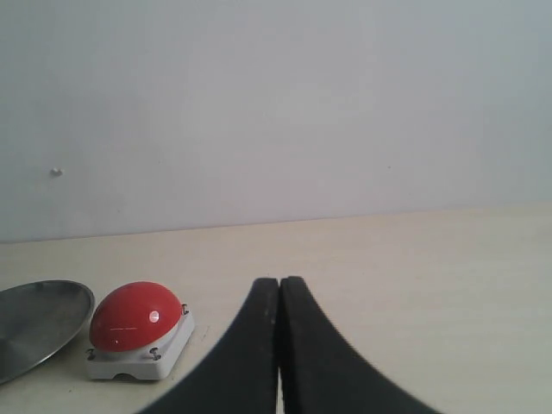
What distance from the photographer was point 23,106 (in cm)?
67.6

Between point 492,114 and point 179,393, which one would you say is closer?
point 179,393

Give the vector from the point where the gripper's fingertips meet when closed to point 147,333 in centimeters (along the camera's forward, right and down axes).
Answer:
(28.1, -12.1, 10.0)

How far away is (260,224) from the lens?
0.716 metres

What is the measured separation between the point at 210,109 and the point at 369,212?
0.995 ft

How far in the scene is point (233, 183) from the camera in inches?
27.43

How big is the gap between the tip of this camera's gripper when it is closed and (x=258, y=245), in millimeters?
527

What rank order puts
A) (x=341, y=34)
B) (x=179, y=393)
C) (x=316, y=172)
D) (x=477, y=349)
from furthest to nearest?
(x=316, y=172), (x=341, y=34), (x=477, y=349), (x=179, y=393)

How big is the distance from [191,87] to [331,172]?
0.251 metres

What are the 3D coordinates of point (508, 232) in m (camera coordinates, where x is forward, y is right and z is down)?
(0.597, 0.325, 0.059)

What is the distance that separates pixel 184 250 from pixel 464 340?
1.346 feet

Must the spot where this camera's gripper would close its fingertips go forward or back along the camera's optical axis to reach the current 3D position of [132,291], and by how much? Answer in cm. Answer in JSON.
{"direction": "forward", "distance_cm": 30.9}

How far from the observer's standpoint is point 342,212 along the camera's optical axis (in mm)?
701

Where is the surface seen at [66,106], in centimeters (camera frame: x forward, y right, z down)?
(67.0, -32.4, -13.1)

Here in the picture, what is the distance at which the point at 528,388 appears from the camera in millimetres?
350

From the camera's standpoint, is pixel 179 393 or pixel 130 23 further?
pixel 130 23

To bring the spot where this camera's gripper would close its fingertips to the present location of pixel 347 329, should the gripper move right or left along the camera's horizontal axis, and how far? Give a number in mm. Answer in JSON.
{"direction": "right", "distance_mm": 73}

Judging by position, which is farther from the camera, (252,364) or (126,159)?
(126,159)

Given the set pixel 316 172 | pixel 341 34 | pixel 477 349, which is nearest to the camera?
pixel 477 349

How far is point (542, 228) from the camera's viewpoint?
594 mm

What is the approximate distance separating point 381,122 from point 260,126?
18.2 cm

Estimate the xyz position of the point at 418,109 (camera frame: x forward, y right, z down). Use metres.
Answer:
(0.626, 0.211, -0.119)

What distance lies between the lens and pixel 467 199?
0.675 m

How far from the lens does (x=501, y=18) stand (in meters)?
0.570

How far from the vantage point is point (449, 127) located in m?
0.633

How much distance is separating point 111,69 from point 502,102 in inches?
22.50

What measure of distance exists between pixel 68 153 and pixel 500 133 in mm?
673
